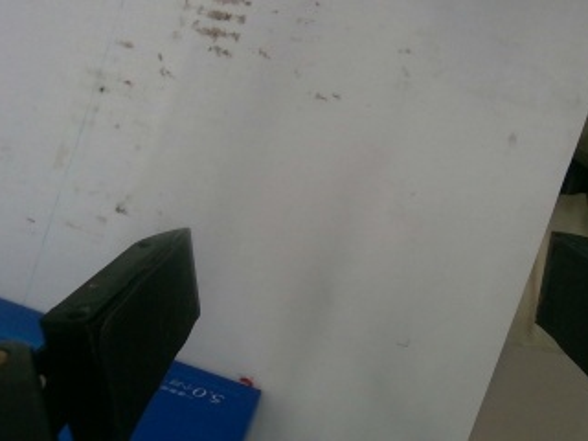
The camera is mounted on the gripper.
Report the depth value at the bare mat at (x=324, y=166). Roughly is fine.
The bare mat at (x=324, y=166) has a depth from the camera of 25 cm.
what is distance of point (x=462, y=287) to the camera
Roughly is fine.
In camera coordinates, point (x=462, y=287) has a depth of 24 cm.
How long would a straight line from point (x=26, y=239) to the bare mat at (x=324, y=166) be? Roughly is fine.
Point (x=26, y=239) and the bare mat at (x=324, y=166) sit about 19 cm from each other.
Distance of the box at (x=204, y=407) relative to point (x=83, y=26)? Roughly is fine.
As the crow flies, point (x=83, y=26) to the box at (x=204, y=407) is 24 cm.
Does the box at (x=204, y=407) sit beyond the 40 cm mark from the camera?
No
